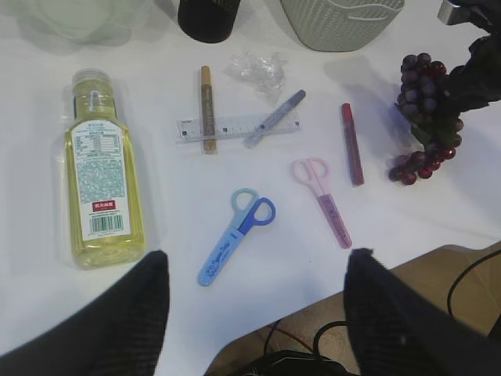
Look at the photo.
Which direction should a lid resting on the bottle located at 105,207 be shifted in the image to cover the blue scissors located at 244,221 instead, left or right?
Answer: right
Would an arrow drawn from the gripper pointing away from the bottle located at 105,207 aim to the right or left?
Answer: right
